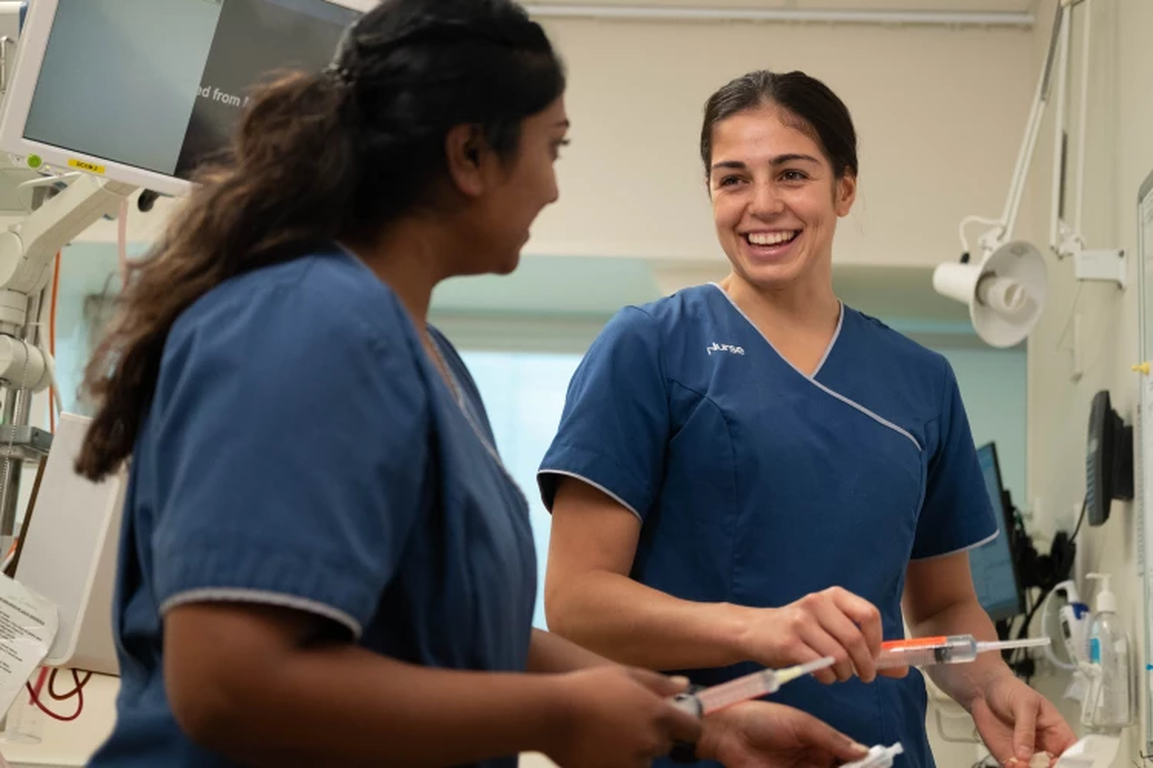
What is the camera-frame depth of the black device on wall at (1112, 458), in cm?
261.1
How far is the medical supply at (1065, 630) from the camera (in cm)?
276.8
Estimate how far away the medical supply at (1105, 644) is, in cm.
255.3
